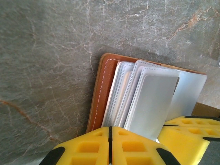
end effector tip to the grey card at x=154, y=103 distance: 4.4 cm
